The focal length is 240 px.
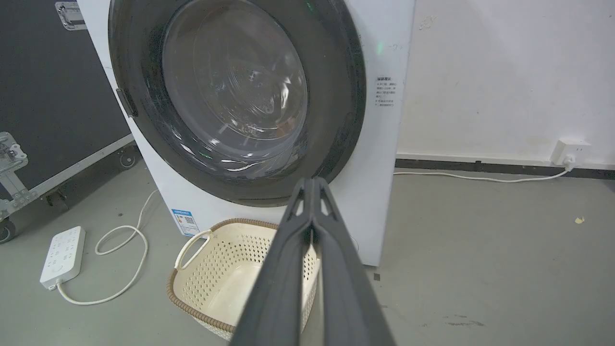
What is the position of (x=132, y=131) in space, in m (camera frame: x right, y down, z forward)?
(-0.423, -0.097, 0.565)

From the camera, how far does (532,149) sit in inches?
33.83

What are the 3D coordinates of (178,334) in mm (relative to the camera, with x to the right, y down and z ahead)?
(-298, 382, 533)

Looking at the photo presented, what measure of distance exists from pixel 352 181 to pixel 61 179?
3.876ft

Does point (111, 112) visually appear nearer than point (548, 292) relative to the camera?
No

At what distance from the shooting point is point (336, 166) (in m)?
0.414

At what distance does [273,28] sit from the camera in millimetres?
381

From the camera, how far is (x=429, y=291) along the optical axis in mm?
574

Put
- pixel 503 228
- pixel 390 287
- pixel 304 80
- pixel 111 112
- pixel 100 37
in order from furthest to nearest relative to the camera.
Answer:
pixel 111 112, pixel 503 228, pixel 390 287, pixel 100 37, pixel 304 80

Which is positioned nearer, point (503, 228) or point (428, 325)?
point (428, 325)

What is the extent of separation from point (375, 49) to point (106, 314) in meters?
0.869

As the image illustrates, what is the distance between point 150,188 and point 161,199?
0.141 meters

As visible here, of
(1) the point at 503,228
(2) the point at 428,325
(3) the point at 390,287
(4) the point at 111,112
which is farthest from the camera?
(4) the point at 111,112

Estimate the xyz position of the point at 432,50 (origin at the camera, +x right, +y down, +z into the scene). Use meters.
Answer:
(0.426, -0.407, 0.775)

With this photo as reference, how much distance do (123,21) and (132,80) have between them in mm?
104

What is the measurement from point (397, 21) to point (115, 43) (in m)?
0.489

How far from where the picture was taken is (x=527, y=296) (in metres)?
0.535

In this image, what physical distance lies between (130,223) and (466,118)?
133.2 centimetres

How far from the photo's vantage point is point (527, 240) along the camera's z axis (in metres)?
0.664

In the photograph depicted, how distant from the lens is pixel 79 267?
717 millimetres

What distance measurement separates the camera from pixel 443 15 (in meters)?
0.717

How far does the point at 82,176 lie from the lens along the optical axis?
1.247 metres

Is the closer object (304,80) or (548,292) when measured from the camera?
(304,80)
